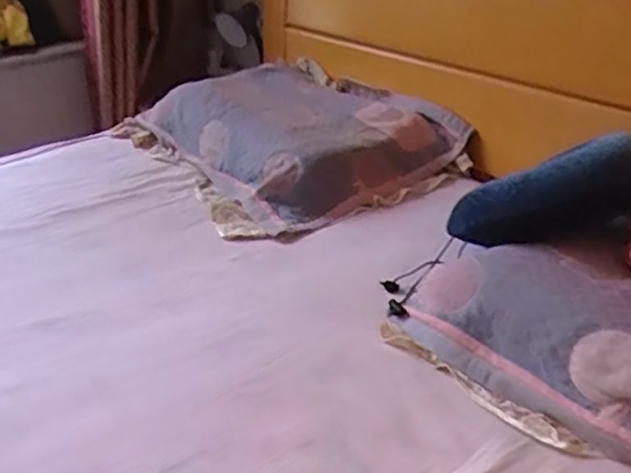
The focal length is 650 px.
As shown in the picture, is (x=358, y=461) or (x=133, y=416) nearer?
(x=358, y=461)

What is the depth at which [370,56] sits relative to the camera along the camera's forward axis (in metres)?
1.479

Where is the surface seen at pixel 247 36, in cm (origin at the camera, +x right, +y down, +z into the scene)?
(-20.0, -59.2, 192.6)

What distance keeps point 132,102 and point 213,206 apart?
95.6cm

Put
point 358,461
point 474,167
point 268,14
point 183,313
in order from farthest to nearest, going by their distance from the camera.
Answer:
point 268,14 > point 474,167 > point 183,313 > point 358,461

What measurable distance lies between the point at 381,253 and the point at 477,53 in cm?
122.8

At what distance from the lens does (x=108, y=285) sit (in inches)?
39.74

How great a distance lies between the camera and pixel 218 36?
6.244 ft

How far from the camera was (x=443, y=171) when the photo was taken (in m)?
1.258

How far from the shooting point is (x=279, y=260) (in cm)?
107.5

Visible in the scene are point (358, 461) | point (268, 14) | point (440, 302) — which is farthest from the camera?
point (268, 14)

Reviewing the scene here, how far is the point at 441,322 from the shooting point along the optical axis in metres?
0.823

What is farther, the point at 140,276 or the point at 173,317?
the point at 140,276

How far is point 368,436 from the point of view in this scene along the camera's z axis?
2.306 ft

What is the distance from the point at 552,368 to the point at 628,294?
12.9 centimetres

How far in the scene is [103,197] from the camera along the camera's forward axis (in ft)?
4.337

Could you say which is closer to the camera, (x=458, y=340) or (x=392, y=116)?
(x=458, y=340)

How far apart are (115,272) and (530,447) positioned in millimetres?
671

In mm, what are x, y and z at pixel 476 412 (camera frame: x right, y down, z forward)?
(180, 197, 727)

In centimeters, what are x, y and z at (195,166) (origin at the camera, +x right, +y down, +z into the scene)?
(-25.7, -15.0, 139.7)

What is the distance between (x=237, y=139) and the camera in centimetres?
132.4

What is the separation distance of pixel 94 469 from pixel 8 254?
57.4 centimetres

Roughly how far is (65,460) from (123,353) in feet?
0.571
